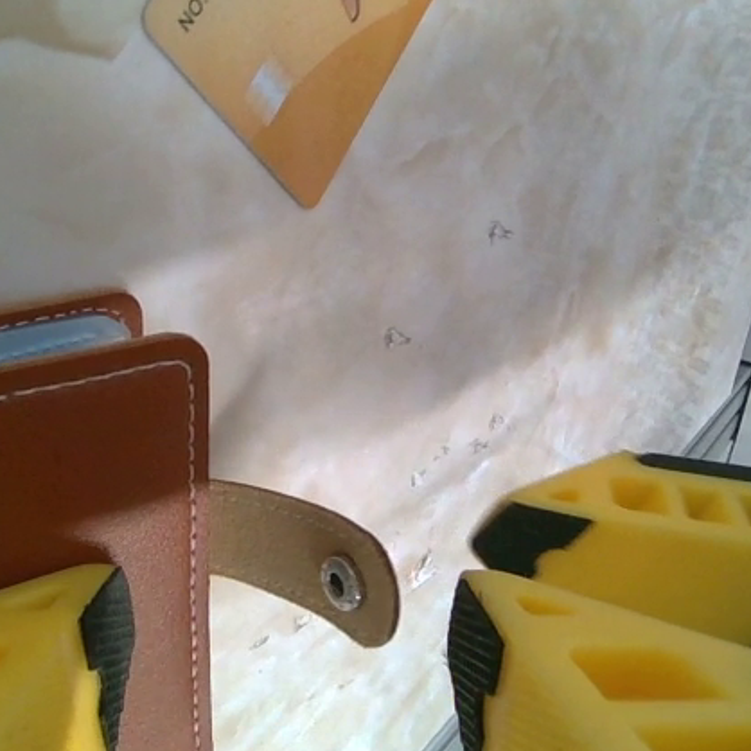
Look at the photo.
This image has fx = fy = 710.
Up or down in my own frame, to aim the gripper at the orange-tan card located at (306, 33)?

Up

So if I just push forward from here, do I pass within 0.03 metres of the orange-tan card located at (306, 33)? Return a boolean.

False

